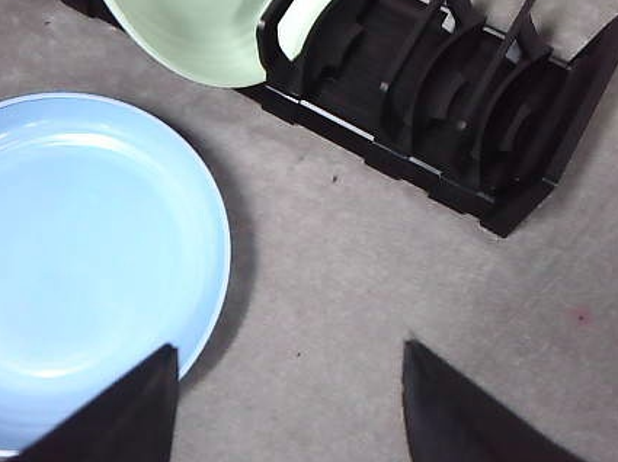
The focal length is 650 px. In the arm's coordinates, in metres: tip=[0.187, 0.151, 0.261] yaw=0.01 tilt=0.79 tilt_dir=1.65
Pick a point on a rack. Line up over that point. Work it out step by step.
Rack: pixel (435, 95)
Where the gripper would land: (314, 448)
Offset right in the image ≈ 0.076 m
Offset up in the image ≈ 0.200 m
Image right, in the arm's axes = (cos(yaw), sin(yaw)) = (cos(0.01), sin(0.01)) = (1.000, 0.010)
Image up, in the arm's axes = (-sin(yaw), cos(yaw)) = (-0.010, 1.000)
Move = offset right · image right + offset up · image up = 0.076 · (1.000, 0.010) + 0.200 · (-0.010, 1.000) = (0.074, 0.201) m
Target = tip + move = (0.187, 0.151) + (0.074, 0.201) = (0.261, 0.352) m
Distance to move = √(0.074² + 0.201²) = 0.214 m
Already lined up (within 0.02 m)? 0.214 ≥ 0.02, so no
